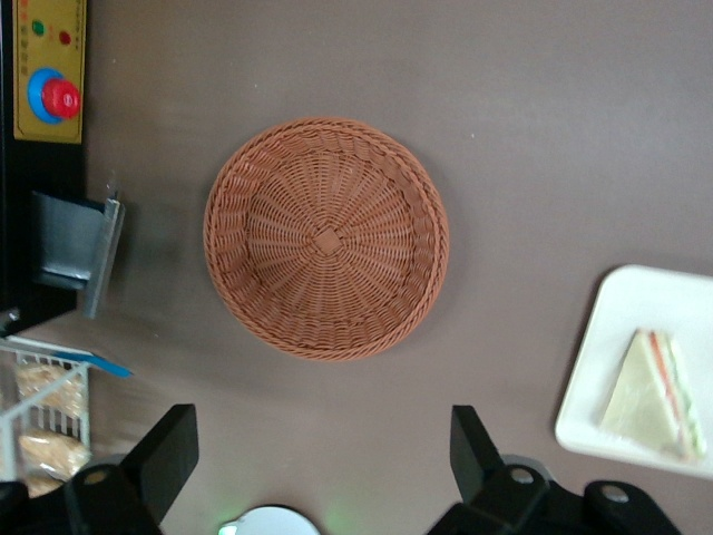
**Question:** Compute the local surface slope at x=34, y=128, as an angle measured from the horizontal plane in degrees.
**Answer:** 89 deg

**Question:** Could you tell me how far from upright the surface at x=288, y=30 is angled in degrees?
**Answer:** 90 deg

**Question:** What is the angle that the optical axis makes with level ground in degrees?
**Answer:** 73 deg

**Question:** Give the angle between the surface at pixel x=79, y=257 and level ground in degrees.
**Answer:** 16 deg

